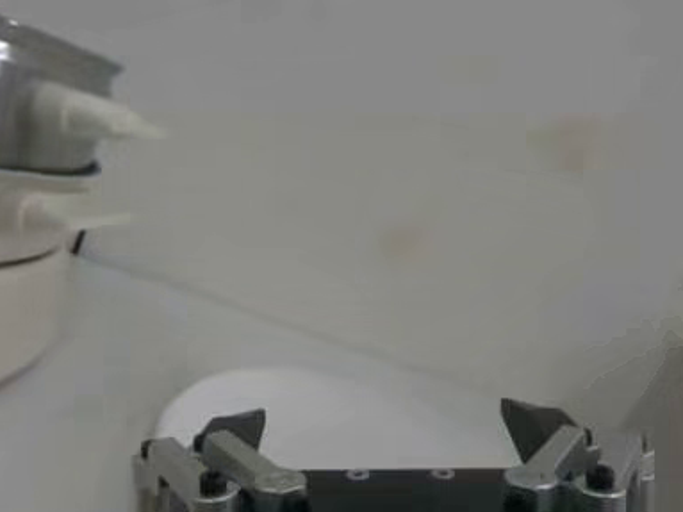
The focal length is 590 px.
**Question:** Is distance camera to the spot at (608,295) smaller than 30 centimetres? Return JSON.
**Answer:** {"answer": false}

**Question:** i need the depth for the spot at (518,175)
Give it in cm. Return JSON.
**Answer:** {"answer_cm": 70.1}

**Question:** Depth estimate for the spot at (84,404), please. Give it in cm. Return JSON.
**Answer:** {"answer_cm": 40.8}

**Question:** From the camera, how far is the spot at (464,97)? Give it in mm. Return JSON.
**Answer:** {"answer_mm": 686}

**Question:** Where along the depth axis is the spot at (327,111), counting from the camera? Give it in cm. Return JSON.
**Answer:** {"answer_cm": 68.4}

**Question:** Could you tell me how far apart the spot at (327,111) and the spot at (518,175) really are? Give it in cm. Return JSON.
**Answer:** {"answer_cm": 23.9}

